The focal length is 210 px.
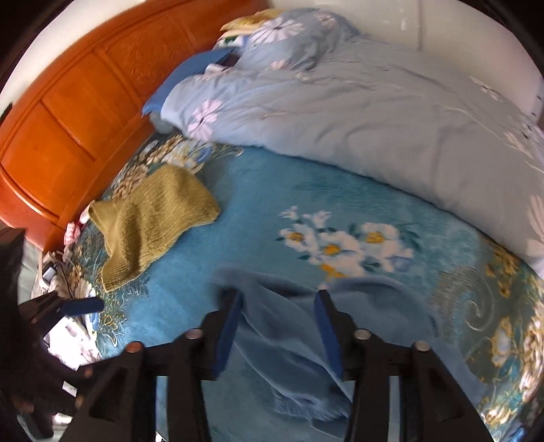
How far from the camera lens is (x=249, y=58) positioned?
1.726 feet

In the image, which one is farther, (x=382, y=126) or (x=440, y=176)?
(x=382, y=126)

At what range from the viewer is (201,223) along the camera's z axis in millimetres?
382

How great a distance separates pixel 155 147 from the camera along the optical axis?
63.2 centimetres

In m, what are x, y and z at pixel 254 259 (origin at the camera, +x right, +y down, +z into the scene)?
(-0.035, 0.040, 0.349)

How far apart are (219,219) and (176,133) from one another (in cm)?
46.4

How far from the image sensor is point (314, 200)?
370 mm

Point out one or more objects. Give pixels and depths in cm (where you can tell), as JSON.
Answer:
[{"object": "blue garment", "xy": [292, 333]}, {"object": "yellow knit", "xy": [153, 218], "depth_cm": 38.0}]

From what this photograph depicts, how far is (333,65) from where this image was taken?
499mm

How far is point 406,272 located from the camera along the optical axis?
0.886 ft

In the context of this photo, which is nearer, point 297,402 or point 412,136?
point 297,402

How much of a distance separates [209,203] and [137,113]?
600 millimetres

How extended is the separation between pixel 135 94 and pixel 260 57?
1.568 feet

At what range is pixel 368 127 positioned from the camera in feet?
1.099

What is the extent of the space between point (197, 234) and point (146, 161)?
0.455 meters

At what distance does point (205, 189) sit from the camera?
1.282 feet

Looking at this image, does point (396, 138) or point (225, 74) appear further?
point (225, 74)

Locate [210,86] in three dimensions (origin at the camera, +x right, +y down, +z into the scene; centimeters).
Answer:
(-18.9, -43.4, 47.1)
